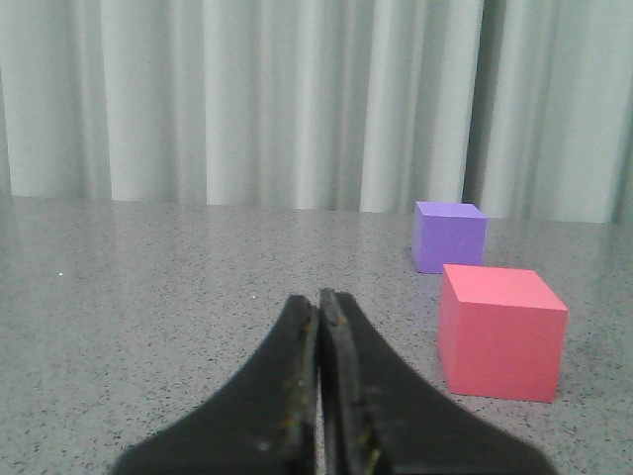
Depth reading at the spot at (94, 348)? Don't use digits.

thirty-three centimetres

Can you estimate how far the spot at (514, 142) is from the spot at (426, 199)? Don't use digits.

fourteen centimetres

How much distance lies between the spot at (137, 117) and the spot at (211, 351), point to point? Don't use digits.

forty-eight centimetres

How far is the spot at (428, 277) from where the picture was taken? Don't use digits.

forty-seven centimetres

